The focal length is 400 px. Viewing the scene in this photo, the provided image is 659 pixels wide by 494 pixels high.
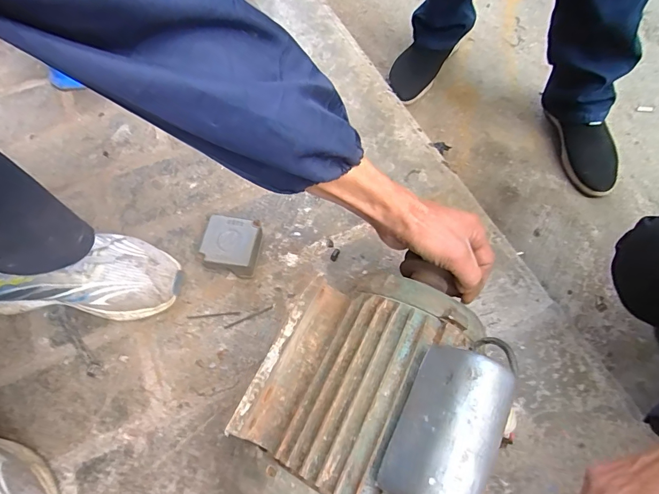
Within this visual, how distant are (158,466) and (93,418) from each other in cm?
10.0

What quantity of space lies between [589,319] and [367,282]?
518 mm

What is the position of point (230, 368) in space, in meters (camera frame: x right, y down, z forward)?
(-0.123, 0.151, 0.500)

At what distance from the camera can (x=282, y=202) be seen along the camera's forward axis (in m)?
0.60

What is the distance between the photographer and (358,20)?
106.3 cm

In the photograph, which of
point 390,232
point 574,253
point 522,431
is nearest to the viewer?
point 390,232

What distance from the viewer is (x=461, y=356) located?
0.968ft

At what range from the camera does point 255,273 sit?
551 mm

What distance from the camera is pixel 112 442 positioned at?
46.8 cm

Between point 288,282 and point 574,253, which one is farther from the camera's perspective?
point 574,253

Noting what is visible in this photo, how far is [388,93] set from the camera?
70.0cm

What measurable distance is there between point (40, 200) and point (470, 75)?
2.921 ft

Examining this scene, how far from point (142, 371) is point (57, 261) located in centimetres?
18.2

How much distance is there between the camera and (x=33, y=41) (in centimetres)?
21.9

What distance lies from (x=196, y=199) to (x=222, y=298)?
0.17 metres

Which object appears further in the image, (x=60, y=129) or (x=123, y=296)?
(x=60, y=129)

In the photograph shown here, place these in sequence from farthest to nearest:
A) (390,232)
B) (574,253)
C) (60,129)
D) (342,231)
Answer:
(574,253)
(60,129)
(342,231)
(390,232)

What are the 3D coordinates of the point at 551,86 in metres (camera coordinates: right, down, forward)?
(0.426, -0.309, 0.772)

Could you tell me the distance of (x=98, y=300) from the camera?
1.592ft

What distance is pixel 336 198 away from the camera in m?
0.37

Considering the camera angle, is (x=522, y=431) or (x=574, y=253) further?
(x=574, y=253)

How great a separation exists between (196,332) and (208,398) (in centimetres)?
8.4

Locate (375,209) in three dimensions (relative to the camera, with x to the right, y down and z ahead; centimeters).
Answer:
(4.3, -3.5, 37.7)
